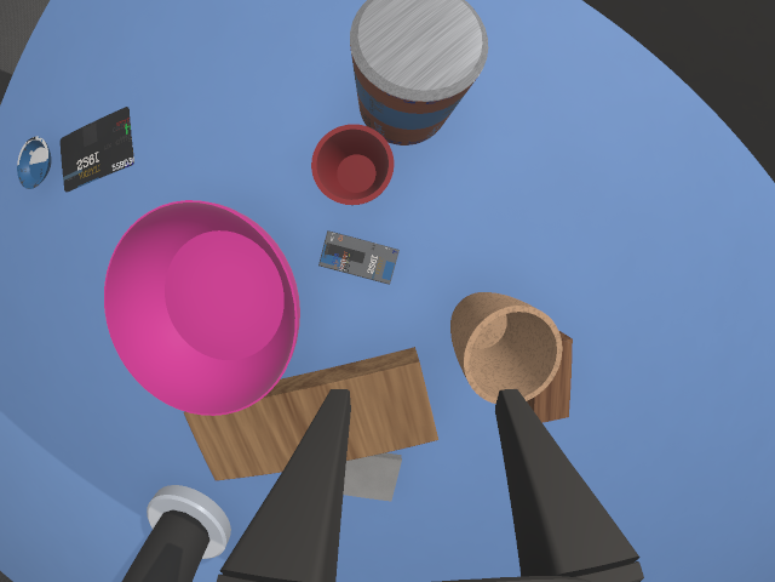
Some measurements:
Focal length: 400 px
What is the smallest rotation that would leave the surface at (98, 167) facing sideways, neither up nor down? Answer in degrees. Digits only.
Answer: 90
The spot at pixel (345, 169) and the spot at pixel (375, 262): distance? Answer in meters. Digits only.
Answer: 0.07
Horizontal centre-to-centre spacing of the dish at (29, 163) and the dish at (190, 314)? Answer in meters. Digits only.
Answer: 0.24
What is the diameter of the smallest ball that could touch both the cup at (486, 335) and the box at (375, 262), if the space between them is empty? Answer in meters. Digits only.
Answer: 0.05
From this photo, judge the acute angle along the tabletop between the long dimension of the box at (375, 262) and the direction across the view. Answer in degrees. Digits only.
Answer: 15
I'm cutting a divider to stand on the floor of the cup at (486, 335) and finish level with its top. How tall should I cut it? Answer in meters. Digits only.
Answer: 0.08
